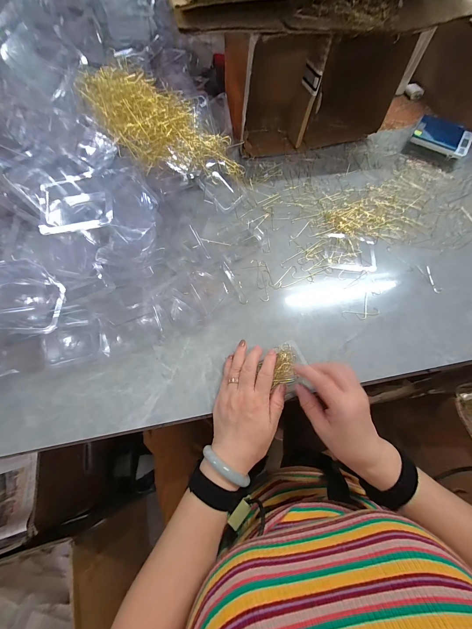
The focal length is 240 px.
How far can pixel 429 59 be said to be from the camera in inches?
31.30

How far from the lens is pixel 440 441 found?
0.501 m

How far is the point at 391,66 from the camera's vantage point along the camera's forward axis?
533 mm

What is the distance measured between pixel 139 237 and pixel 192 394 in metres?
0.277

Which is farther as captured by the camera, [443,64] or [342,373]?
[443,64]

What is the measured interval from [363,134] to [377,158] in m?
0.090

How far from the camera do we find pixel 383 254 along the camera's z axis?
0.471 m

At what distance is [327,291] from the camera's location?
43.4 cm

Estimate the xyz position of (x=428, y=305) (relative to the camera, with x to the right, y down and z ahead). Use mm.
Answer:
(331, -15, 420)

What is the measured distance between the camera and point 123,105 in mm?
344

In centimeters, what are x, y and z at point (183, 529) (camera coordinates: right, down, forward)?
(-5.9, 24.2, 27.6)

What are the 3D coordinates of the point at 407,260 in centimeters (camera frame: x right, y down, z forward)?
(33.2, -10.4, 47.2)

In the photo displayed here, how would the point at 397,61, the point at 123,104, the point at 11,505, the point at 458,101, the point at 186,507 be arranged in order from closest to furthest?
the point at 186,507 < the point at 123,104 < the point at 397,61 < the point at 11,505 < the point at 458,101

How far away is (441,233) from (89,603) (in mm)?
1092

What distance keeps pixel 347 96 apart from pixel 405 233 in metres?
0.450

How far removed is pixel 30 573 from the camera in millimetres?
680

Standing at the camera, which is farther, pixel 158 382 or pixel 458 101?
pixel 458 101

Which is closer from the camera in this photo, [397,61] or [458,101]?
[397,61]

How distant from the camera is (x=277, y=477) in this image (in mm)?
402

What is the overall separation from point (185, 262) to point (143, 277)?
0.080m

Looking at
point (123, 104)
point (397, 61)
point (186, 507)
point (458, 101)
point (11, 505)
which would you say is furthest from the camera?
point (458, 101)

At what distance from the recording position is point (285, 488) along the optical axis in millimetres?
382

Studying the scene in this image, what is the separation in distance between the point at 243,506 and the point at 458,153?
87.8cm
